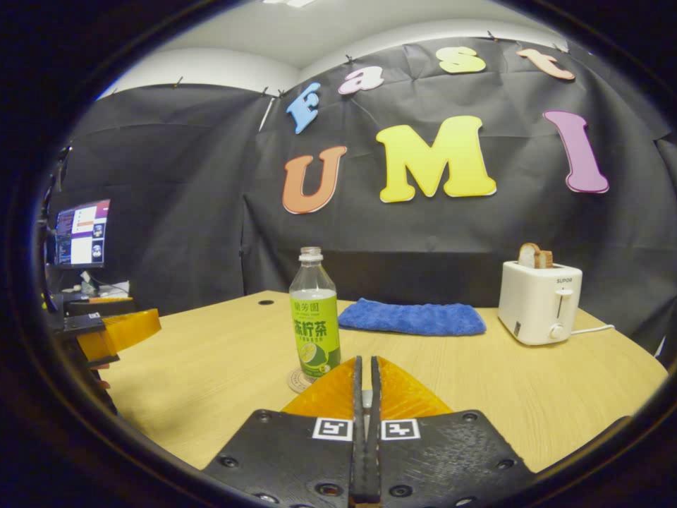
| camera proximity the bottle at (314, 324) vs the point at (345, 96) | bottle at (314, 324) |
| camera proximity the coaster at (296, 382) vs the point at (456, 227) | coaster at (296, 382) |
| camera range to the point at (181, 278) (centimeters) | 86.2 |
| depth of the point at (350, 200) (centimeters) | 73.8 |
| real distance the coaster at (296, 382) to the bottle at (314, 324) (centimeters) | 12.0 |
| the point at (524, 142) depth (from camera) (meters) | 0.380 |
